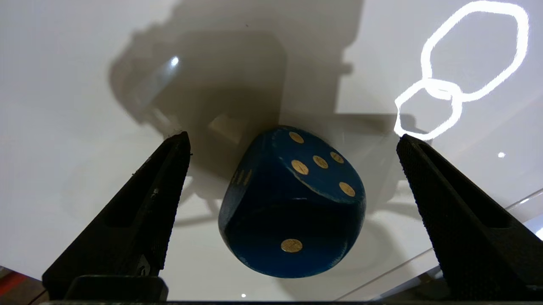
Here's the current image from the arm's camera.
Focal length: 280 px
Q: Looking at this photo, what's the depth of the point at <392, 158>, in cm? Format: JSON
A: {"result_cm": 15.0}
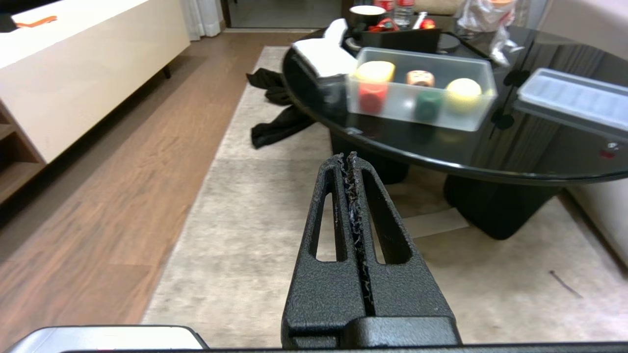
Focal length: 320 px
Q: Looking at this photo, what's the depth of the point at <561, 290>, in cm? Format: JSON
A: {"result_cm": 79.6}
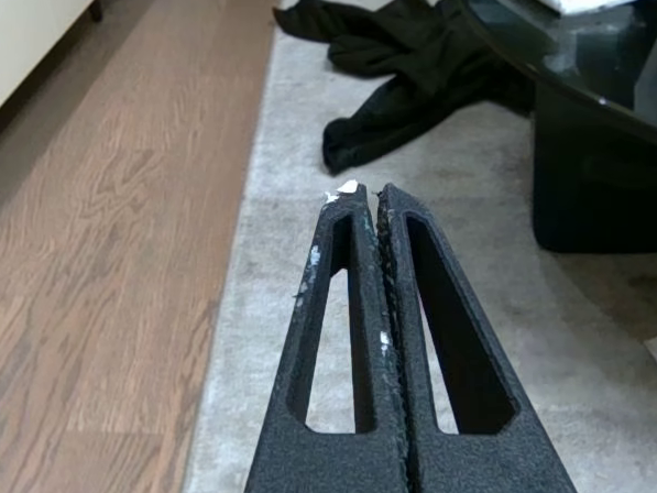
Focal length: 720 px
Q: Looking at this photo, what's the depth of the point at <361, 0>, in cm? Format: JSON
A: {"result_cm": 188.4}
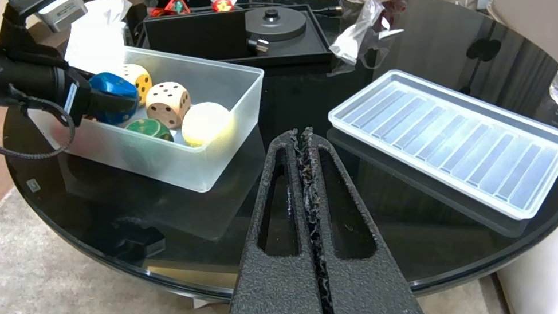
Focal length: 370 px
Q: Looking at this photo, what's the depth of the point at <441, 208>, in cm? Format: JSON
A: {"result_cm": 41.9}
